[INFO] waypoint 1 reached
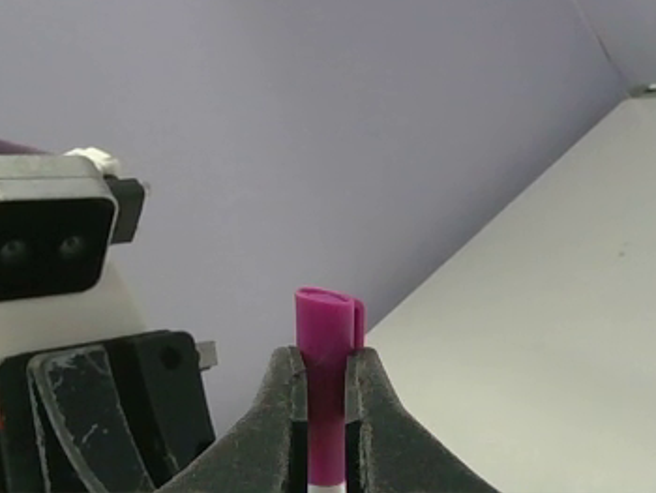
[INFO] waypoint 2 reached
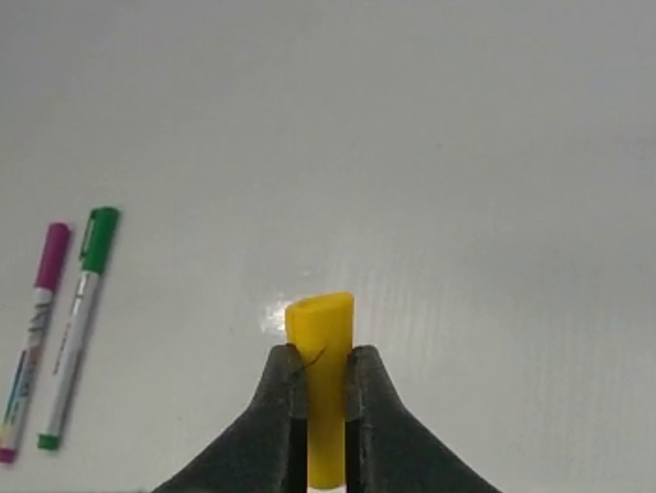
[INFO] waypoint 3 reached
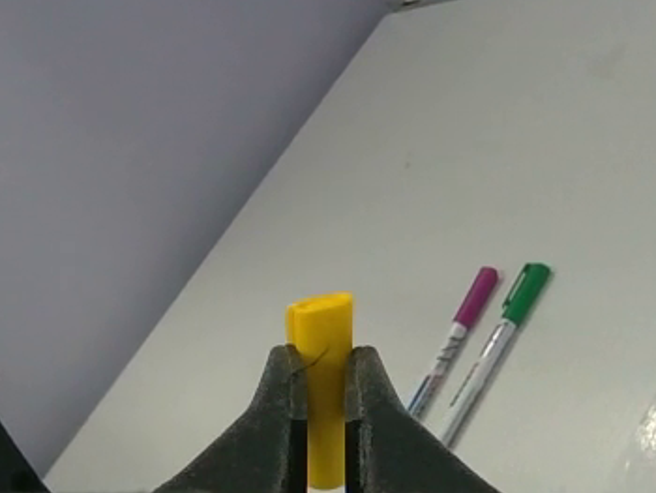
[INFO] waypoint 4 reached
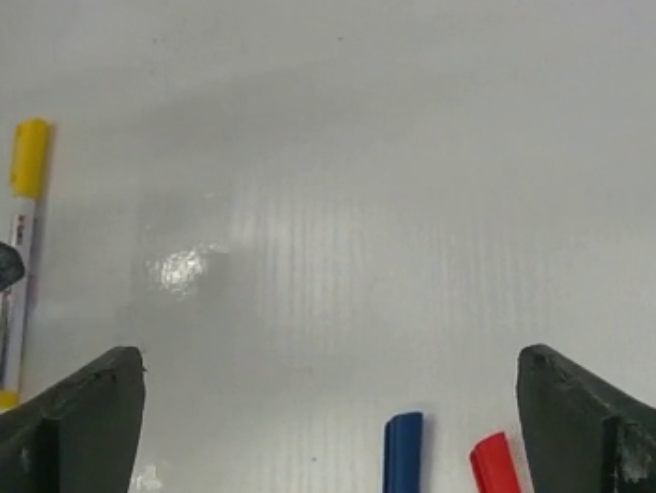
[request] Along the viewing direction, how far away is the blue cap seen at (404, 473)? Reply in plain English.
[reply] The blue cap seen at (404, 473) lies at roughly 9.8 inches from the camera.
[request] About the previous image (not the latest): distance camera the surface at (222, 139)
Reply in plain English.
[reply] Seen from the camera, the surface at (222, 139) lies at a depth of 32.3 inches.
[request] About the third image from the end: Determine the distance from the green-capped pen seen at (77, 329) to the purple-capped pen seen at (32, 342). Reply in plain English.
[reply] The direct distance between the green-capped pen seen at (77, 329) and the purple-capped pen seen at (32, 342) works out to 1.3 inches.
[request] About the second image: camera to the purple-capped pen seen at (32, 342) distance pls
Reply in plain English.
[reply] The camera sees the purple-capped pen seen at (32, 342) at a depth of 16.4 inches.
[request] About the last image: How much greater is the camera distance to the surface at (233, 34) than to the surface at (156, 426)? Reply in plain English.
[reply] The difference in camera distance, the surface at (233, 34) minus the surface at (156, 426), is 1.8 inches.
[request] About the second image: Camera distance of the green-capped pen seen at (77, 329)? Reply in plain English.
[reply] Measured from the camera, the green-capped pen seen at (77, 329) is 16.0 inches away.
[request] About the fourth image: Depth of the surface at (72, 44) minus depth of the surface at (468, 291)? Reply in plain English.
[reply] The depth gap between the surface at (468, 291) and the farther surface at (72, 44) is 4.4 inches.
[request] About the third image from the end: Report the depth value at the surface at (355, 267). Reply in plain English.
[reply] The camera's distance to the surface at (355, 267) comes out to 13.7 inches.
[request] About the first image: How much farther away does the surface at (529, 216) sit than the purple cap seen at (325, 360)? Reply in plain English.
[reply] From the camera, the surface at (529, 216) is more distant than the purple cap seen at (325, 360) by 25.3 inches.
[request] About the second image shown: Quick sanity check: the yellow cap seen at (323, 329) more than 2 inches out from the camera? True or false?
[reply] true
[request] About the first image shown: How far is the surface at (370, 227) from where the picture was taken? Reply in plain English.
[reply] The distance from the camera to the surface at (370, 227) is 32.4 inches.
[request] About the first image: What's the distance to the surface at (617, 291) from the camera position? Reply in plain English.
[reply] The range from the camera to the surface at (617, 291) is 22.2 inches.
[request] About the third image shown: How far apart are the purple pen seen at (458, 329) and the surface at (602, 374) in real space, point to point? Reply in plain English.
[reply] The distance of the purple pen seen at (458, 329) from the surface at (602, 374) is about 4.0 inches.
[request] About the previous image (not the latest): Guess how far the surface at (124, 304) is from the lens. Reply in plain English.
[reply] The camera sees the surface at (124, 304) at a depth of 31.0 inches.
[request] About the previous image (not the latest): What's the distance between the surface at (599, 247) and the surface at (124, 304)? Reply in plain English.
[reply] The actual distance between the surface at (599, 247) and the surface at (124, 304) is close to 20.7 inches.
